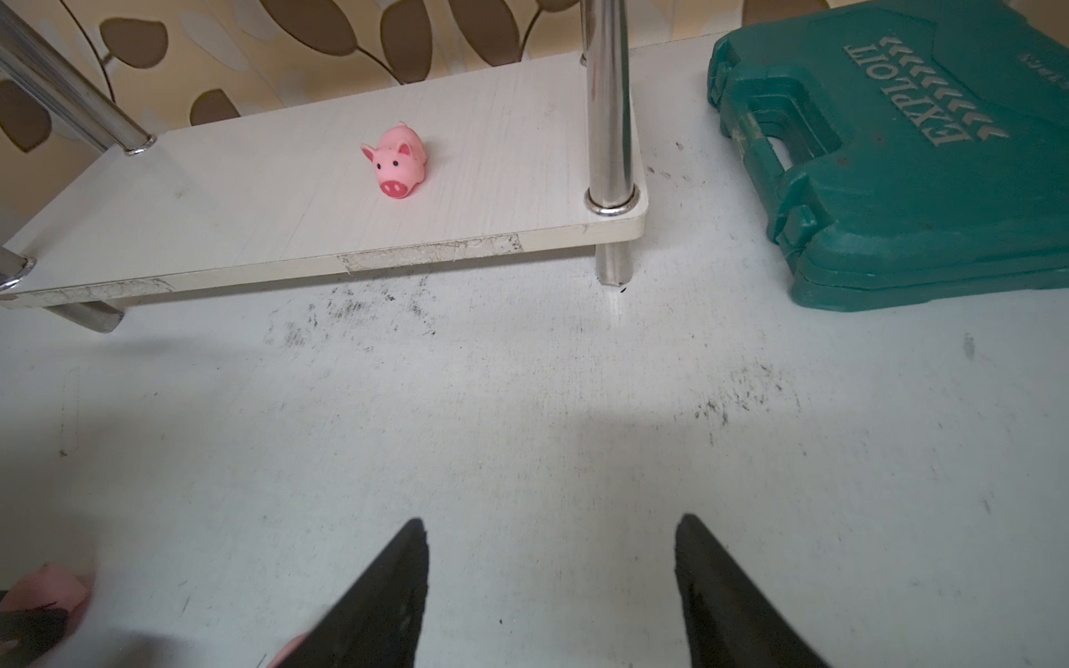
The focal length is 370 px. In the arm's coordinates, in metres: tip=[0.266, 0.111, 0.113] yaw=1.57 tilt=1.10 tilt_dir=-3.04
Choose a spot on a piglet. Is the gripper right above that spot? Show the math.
Piglet: at (400, 161)
Going straight down, the gripper lands at: (587, 579)
Error right in the picture ≈ -0.102 m
Error up in the picture ≈ 0.214 m
Picture right, in the arm's axes = (cos(yaw), sin(yaw)) = (cos(1.57), sin(1.57)) = (0.001, 1.000)
Picture up, in the arm's axes = (-sin(yaw), cos(yaw)) = (-1.000, 0.001)
Move = error right · picture right + error up · picture up = -0.102 · (0.001, 1.000) + 0.214 · (-1.000, 0.001) = (-0.214, -0.102) m
Goal = tip + move = (0.266, 0.111) + (-0.214, -0.102) = (0.052, 0.009) m
Length of the move = √((-0.214)² + (-0.102)²) = 0.237 m
Lined up (within 0.02 m)? 0.237 ≥ 0.02, so no
